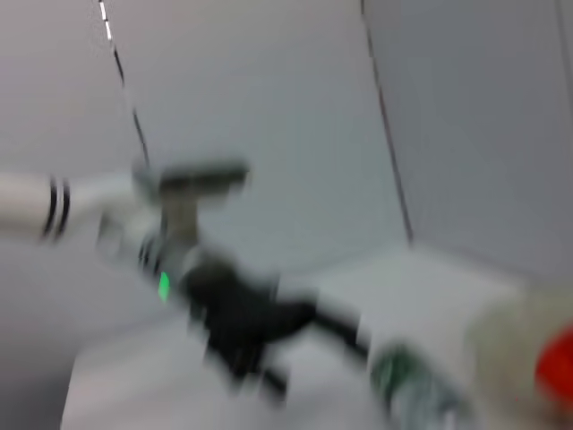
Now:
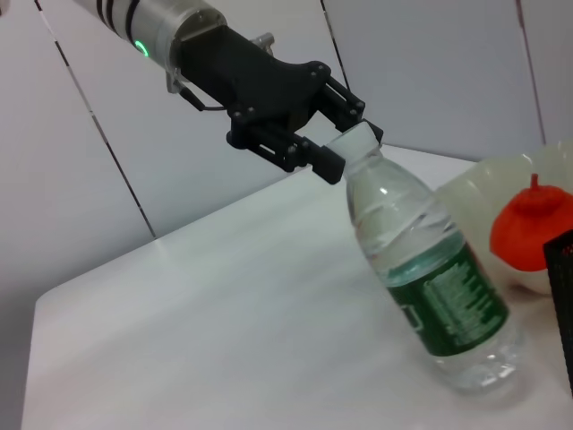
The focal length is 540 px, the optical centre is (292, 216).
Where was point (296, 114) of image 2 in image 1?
moved
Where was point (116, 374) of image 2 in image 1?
out of view
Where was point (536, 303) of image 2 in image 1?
out of view
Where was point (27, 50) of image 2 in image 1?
[110, 129]
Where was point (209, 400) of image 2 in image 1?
out of view
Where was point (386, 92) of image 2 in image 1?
[437, 203]
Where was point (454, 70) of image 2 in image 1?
[507, 194]
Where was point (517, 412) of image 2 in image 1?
out of view
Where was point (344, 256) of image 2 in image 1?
hidden
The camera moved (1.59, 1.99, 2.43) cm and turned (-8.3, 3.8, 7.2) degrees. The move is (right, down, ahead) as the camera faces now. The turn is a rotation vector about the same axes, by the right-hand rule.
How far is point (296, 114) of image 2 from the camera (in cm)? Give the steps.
Same point in image 1: it moved, so can't triangulate
Depth by eye ~ 36.8 cm
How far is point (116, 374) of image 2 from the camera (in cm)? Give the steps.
Same point in image 1: out of view, so can't triangulate
Depth by eye ~ 53.8 cm
